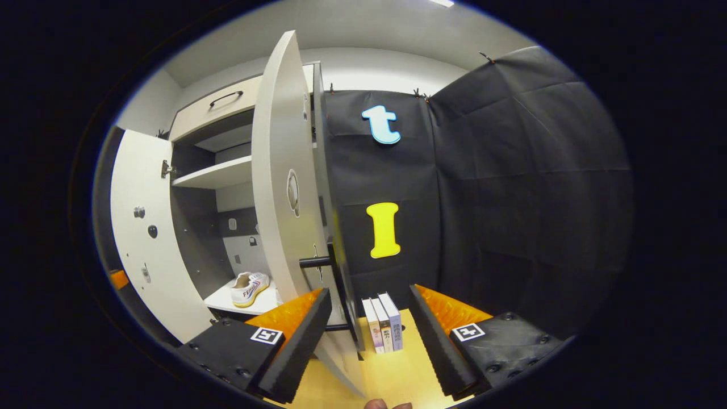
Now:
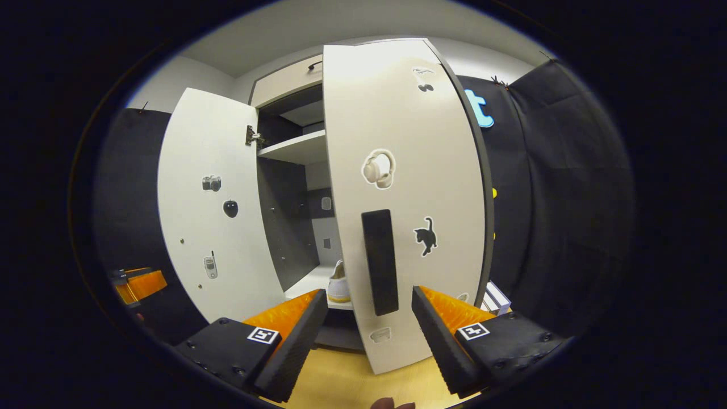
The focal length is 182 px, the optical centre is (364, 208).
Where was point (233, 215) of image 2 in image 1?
[154, 236]
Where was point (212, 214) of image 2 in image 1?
[142, 235]
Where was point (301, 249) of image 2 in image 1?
[214, 264]
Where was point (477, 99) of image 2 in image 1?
[387, 115]
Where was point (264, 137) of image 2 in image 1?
[177, 168]
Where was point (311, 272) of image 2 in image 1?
[227, 284]
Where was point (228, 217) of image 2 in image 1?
[152, 238]
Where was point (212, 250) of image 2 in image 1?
[145, 262]
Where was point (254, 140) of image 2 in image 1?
[168, 172]
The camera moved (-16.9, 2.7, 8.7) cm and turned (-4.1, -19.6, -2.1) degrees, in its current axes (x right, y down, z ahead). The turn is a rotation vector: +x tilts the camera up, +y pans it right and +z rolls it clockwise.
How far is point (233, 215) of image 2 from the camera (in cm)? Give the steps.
Same point in image 1: (154, 236)
Lens distortion: too large to triangulate
Depth ≈ 30.9 cm
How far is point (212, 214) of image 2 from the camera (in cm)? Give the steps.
Same point in image 1: (142, 235)
Lens distortion: too large to triangulate
Depth ≈ 25.6 cm
